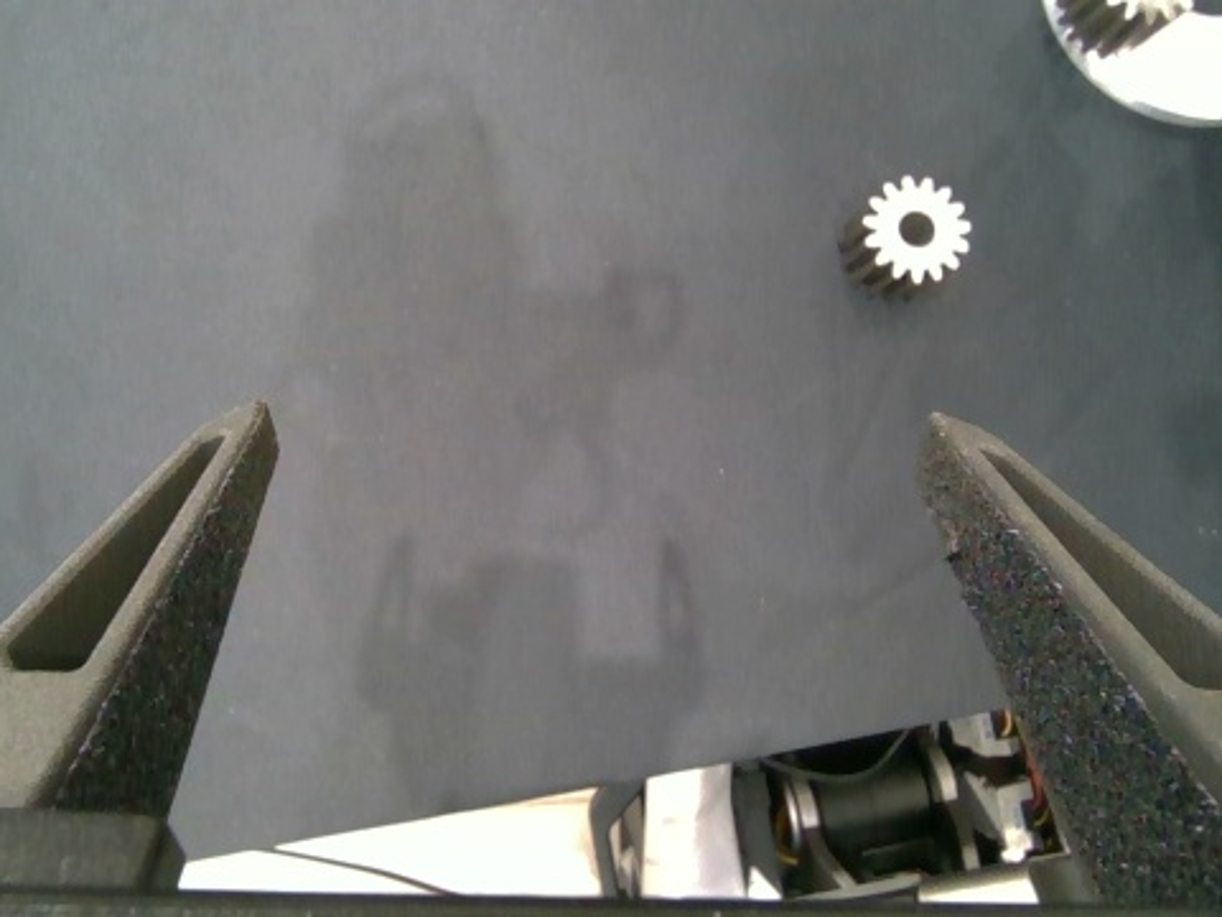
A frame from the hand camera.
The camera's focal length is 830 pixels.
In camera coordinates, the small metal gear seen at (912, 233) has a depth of 13 in.
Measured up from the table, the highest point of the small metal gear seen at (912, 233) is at 1 in.
